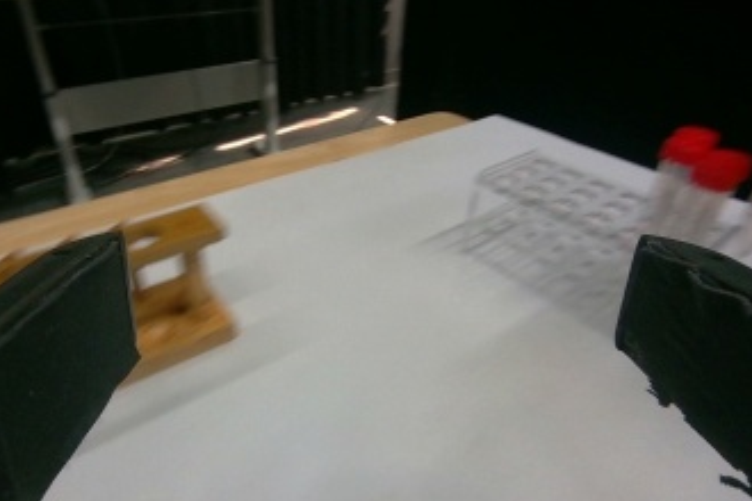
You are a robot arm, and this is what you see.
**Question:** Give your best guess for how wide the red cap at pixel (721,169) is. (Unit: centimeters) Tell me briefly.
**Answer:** Looks like 3.2 centimetres.

